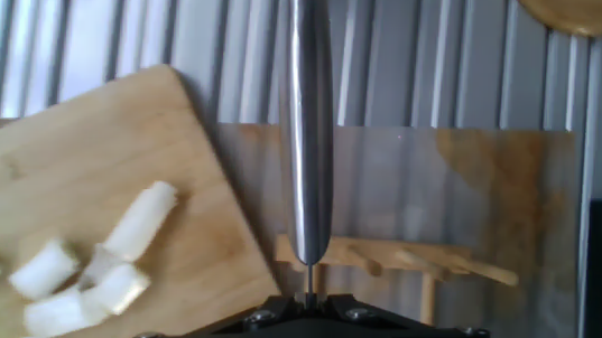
Q: Roughly how far is the spot at pixel (43, 56) from the spot at pixel (209, 226) in the actual scene? Answer in a sentence.
A: The spot at pixel (43, 56) and the spot at pixel (209, 226) sit about 7.2 inches from each other.
Q: What distance is there between the spot at pixel (336, 175) and the spot at pixel (596, 75)? Answer in a sentence.
A: The segment joining the spot at pixel (336, 175) and the spot at pixel (596, 75) has a length of 9.7 inches.
Q: Find the depth of the spot at pixel (43, 56). Answer in a sentence.
A: Relative to the camera, the spot at pixel (43, 56) sits at a depth of 15.6 inches.
